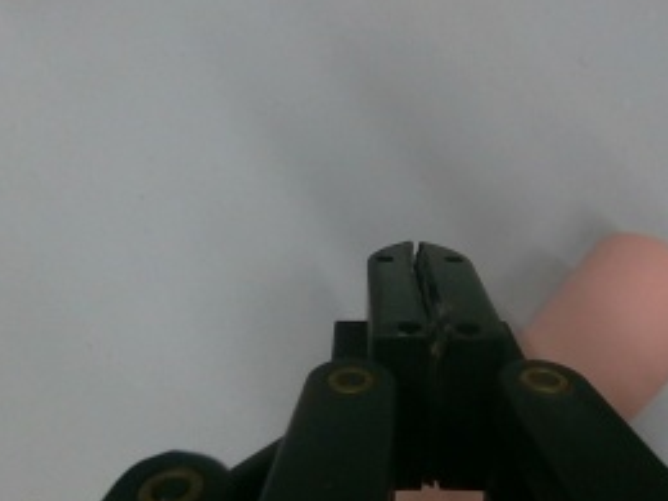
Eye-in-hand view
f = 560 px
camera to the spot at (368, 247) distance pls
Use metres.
0.133
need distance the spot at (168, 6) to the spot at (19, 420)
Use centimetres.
10.7
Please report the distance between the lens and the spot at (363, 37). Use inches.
5.9
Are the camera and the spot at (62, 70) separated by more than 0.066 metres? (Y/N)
Y
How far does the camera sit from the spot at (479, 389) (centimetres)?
7.1
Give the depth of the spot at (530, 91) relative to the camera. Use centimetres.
14.8
